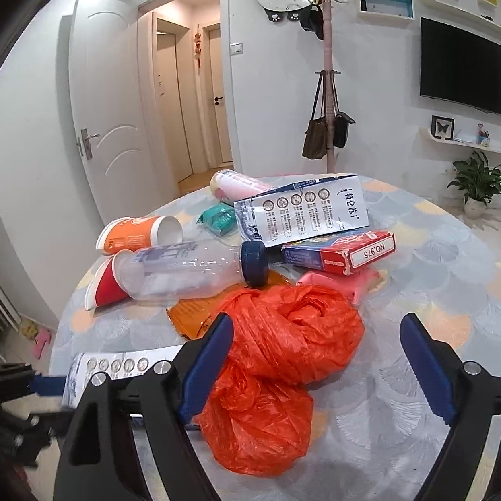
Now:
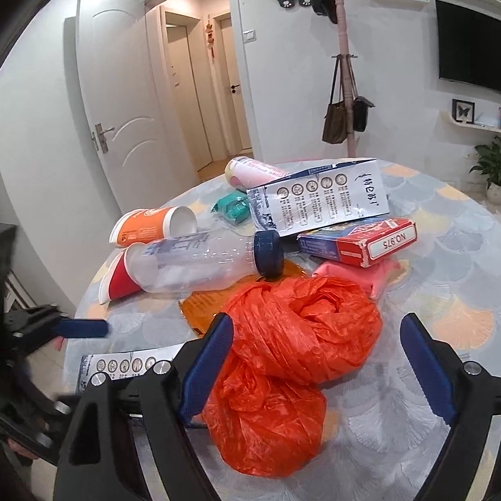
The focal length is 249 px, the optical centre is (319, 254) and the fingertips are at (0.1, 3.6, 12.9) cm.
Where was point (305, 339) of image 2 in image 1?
[294, 340]
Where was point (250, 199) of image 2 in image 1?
[237, 211]
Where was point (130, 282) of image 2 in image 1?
[117, 289]
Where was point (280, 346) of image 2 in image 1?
[270, 347]
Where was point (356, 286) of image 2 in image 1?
[339, 293]
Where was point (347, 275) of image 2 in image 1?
[329, 283]
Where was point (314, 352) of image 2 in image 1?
[302, 353]
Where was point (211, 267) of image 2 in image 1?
[199, 275]
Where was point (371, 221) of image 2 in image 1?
[352, 233]
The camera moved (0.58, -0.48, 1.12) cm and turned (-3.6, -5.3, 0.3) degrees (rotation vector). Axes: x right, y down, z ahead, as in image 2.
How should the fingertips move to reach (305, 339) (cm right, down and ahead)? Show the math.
Same point in image 1: (294, 340)
Lens distortion: small
Without the rotation = (294, 340) rotated by (3.6, 5.3, -0.3) degrees = (318, 323)
Disparity in y = 323 − 339 = -16 px
Pixels from centre = 323 − 254 = 69 px
Depth = (focal length × move down − pixels from centre × move ahead) ÷ disparity = (249 × (-0.48) − 69 × 1.12) ÷ (-16) = (-119.52 − 77.28) ÷ (-16) = -196.8 ÷ (-16) = 12.3 cm
Right of the camera ≈ -0.7 cm
Down from the camera ≈ 4.4 cm
From the fingertips = (right, down, depth) − fingertips = (-0.7, 4.4, 12.3) − (0.1, 3.6, 12.9) = (-0.8, 0.8, -0.6) cm
Would closing now pinch that exact spot? yes
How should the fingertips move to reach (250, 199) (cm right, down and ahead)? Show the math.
Same point in image 1: (237, 211)
Lens distortion: too large to triangulate
Depth by eye ≈ 22.5 cm
Right of the camera ≈ -6.5 cm
Down from the camera ≈ -5.2 cm
From the fingertips = (right, down, depth) − fingertips = (-6.5, -5.2, 22.5) − (0.1, 3.6, 12.9) = (-6.6, -8.8, 9.6) cm
Would closing now pinch that exact spot? no
